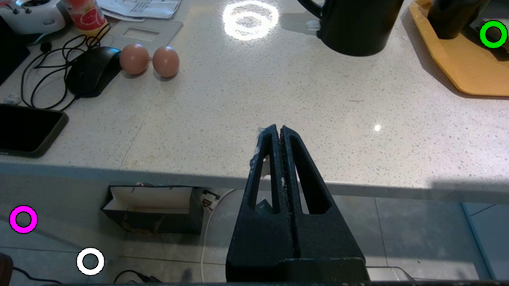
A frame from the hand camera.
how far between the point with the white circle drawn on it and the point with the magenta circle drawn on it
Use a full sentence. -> Measured in 3D, the distance from the point with the white circle drawn on it to the point with the magenta circle drawn on it is 56.6 cm.
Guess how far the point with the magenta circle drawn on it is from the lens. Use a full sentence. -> The camera is separated from the point with the magenta circle drawn on it by 69.3 cm.
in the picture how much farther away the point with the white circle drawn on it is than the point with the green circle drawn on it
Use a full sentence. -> The distance from the camera to the point with the white circle drawn on it exceeds that to the point with the green circle drawn on it by 65.6 cm.
